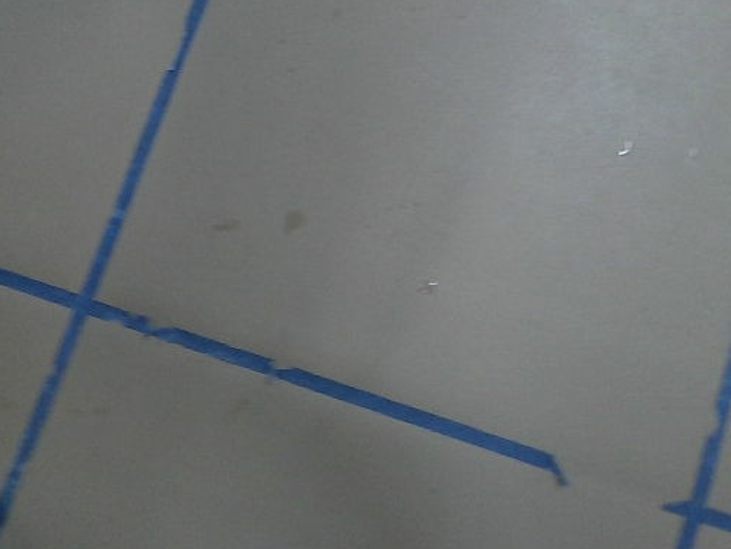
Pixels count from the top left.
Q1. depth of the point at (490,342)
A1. roughly 0.417 m

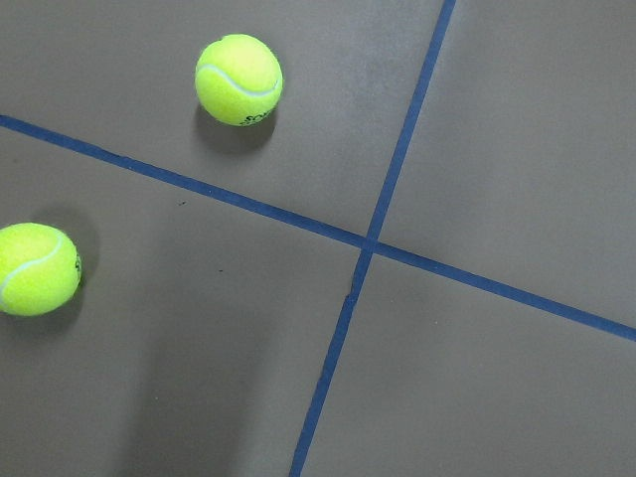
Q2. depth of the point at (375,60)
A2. roughly 0.399 m

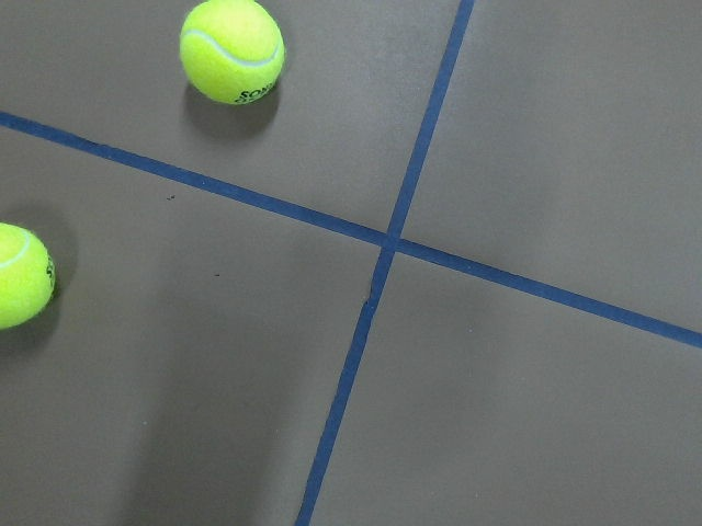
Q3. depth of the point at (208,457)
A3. roughly 0.345 m

